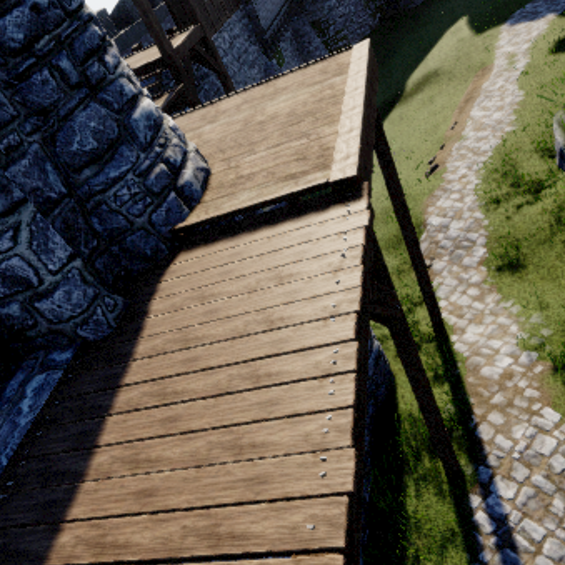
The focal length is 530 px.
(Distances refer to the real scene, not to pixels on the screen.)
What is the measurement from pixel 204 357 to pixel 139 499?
130 cm

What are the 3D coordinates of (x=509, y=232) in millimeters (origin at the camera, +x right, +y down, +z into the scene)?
(5494, -1177, 12780)

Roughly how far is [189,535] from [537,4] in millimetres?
29169

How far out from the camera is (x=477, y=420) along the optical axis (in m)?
9.35

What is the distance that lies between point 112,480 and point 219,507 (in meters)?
0.98

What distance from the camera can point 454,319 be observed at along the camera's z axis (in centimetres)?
1197

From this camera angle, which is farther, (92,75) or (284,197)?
(92,75)

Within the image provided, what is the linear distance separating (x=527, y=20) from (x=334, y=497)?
2689 centimetres

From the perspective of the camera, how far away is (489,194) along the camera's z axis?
14.6m

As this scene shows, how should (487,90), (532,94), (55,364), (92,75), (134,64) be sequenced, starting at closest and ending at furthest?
(55,364) < (92,75) < (134,64) < (532,94) < (487,90)

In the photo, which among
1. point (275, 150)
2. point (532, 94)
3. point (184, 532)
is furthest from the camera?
point (532, 94)

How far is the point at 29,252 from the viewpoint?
4918mm

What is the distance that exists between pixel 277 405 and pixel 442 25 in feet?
103

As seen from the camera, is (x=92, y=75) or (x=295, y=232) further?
(x=92, y=75)

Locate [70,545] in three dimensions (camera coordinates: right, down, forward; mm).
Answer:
(-1389, 1742, 3467)

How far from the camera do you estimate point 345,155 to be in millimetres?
6093

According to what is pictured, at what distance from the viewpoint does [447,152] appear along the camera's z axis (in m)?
17.7

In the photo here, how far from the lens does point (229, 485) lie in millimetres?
3316

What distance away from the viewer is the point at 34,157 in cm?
550

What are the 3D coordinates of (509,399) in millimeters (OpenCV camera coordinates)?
(4101, 2123, 9367)

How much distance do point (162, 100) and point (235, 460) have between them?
11.7 m

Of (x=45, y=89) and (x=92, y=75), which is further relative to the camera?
(x=92, y=75)

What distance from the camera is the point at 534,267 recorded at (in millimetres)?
11890
